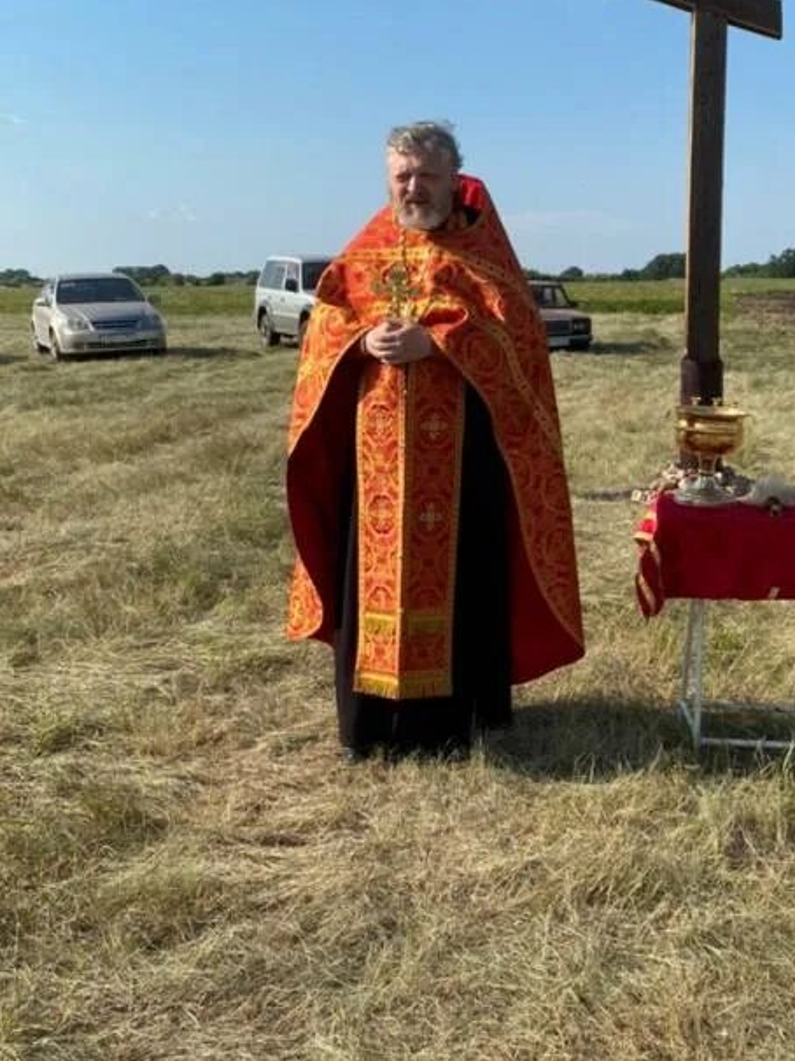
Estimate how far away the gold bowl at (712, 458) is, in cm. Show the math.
Edge pixels: (710, 402), (710, 503)
Actual span ≈ 33.8 cm
Span in the image = 503 - 402 = 101 px
Focal length ≈ 1290 px
Depth = focal length × actual span / span in the image = 1290 × 33.8 / 101 = 431.7 cm
